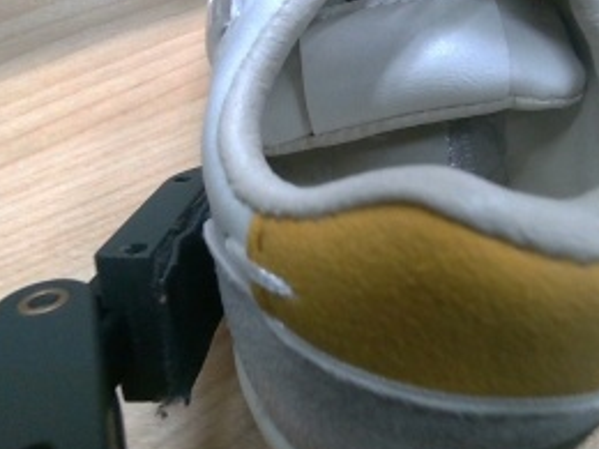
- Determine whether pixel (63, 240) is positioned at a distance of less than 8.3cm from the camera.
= No
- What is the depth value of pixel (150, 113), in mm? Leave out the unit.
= 136
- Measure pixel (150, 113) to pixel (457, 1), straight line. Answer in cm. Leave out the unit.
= 8.8
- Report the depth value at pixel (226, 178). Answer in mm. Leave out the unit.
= 63
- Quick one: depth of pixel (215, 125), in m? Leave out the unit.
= 0.068
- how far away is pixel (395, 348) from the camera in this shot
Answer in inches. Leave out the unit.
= 2.0
